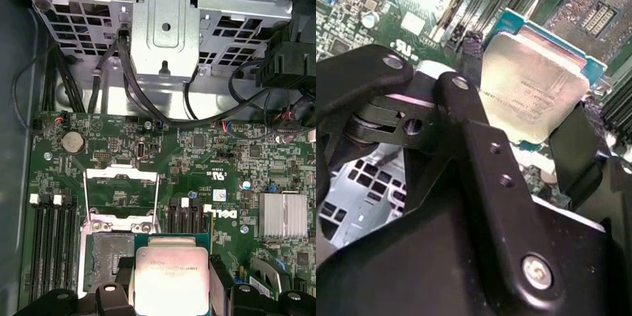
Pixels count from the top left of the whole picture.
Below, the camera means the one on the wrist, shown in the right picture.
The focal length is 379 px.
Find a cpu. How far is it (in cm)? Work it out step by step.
Location: (539, 76)
Endpoints: (482, 57), (570, 110)
Span in the image = √((570 - 482)² + (110 - 57)²) = 103 px
True span ≈ 4.1 cm
Depth = focal length × true span / span in the image = 379 × 4.1 / 103 = 15.1 cm
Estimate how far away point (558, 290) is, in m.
0.061
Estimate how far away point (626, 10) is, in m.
0.223
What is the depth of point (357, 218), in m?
0.279
